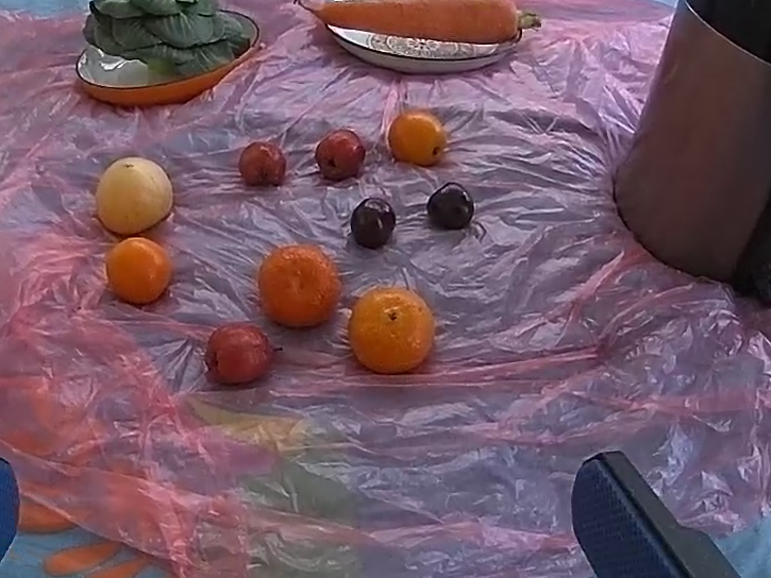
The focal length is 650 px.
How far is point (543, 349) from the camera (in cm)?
33.1
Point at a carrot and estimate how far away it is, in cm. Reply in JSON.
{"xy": [485, 19], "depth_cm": 55.1}
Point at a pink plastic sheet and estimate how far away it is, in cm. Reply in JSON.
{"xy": [331, 493], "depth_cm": 28.3}
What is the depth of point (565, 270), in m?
0.367
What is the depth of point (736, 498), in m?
0.252
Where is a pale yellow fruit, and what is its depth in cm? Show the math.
Pixel: (136, 197)
Opposite edges: (96, 213), (168, 177)
Span in the image = √((168 − 96)² + (213 − 177)²) = 80 px
Physical span ≈ 5.2 cm
Depth = focal length × physical span / span in the image = 650 × 5.2 / 80 = 42.2 cm
